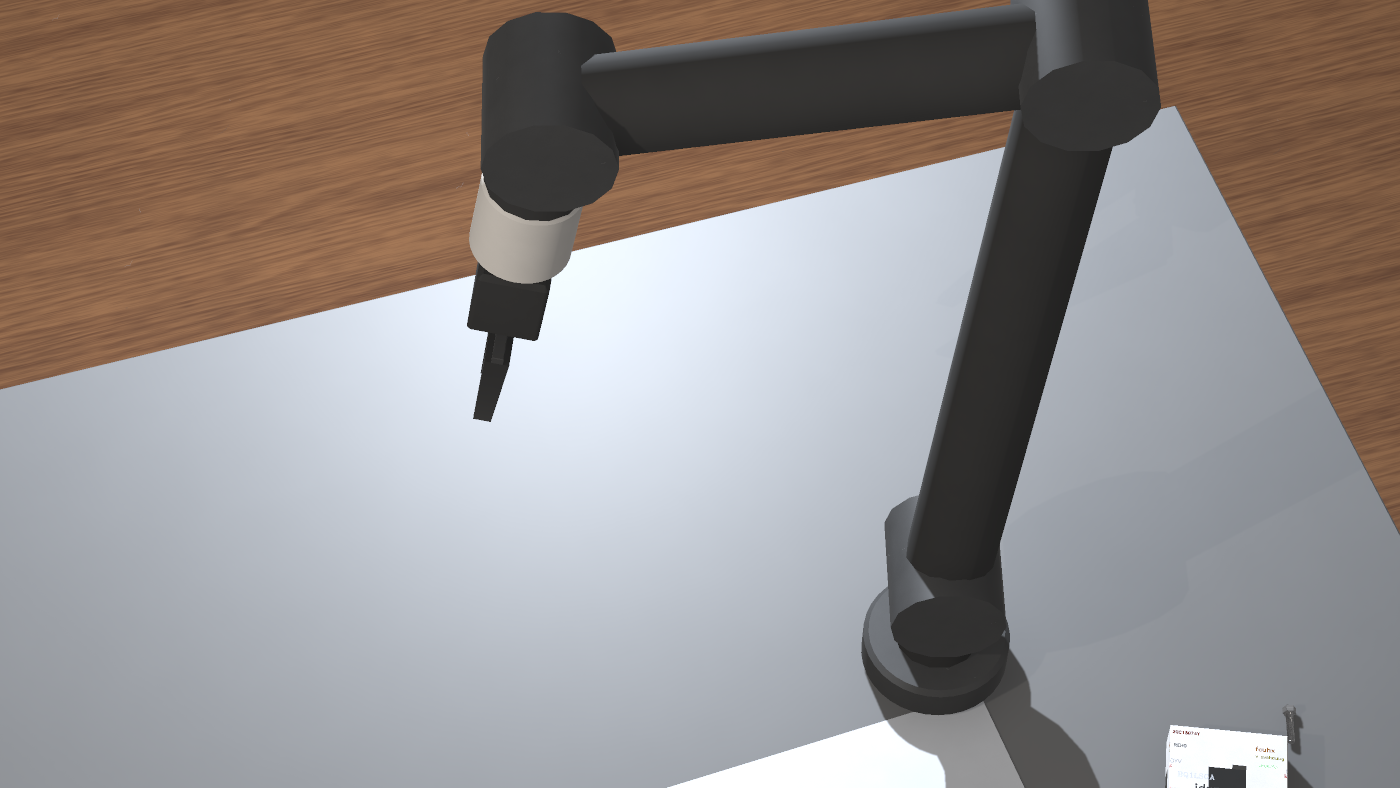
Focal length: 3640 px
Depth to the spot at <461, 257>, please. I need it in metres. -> 4.06 m.
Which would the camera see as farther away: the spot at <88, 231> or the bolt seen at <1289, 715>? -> The spot at <88, 231>.
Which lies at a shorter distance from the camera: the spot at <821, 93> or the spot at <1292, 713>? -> The spot at <821, 93>.
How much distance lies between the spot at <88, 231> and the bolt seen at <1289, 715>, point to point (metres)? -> 1.72 m.
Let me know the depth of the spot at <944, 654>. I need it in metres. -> 2.80 m.
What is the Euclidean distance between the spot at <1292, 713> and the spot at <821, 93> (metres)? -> 0.81 m.
